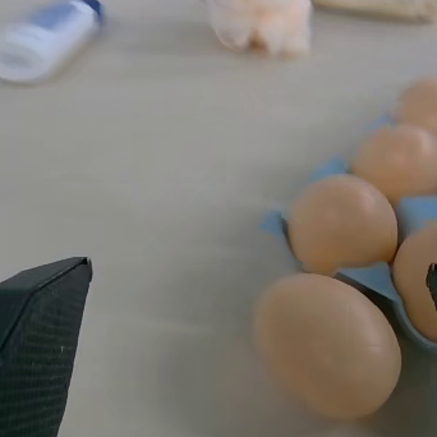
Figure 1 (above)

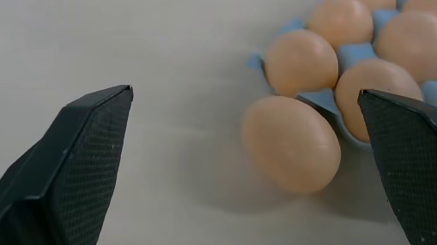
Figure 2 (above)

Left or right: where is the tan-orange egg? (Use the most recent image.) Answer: right
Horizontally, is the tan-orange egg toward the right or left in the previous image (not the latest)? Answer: right
